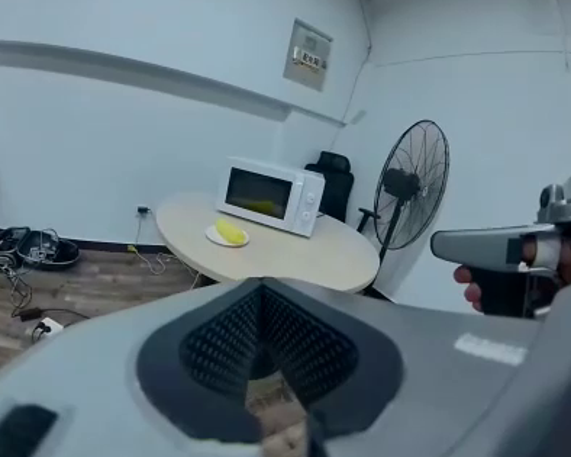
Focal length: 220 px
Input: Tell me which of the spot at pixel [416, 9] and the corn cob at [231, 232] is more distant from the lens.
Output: spot at pixel [416, 9]
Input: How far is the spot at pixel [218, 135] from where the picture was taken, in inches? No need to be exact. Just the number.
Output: 61
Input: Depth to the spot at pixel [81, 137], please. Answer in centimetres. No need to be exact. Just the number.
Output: 103
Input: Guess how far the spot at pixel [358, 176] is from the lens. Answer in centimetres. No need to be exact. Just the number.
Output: 206
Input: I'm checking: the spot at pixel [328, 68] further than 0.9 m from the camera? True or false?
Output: True
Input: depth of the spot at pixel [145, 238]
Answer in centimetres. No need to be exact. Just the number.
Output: 160
